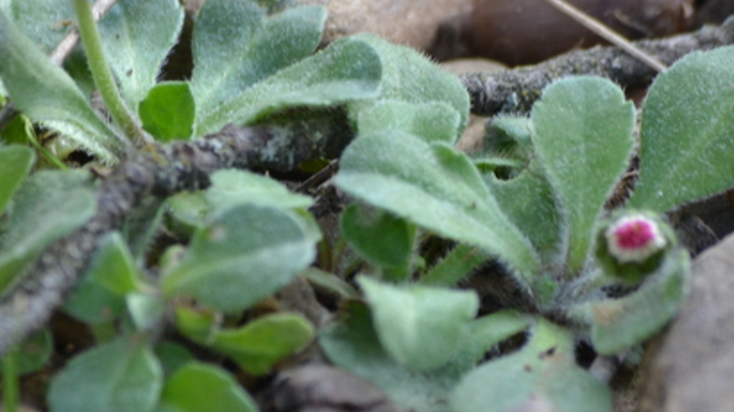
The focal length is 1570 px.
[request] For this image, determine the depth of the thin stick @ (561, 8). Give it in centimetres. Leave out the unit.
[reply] 15
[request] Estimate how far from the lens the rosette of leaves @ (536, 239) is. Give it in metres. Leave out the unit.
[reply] 0.13
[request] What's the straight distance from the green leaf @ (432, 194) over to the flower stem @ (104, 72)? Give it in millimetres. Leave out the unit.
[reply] 27
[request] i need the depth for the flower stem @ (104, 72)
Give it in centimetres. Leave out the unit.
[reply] 12
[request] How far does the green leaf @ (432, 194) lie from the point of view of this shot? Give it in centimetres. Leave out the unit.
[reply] 12
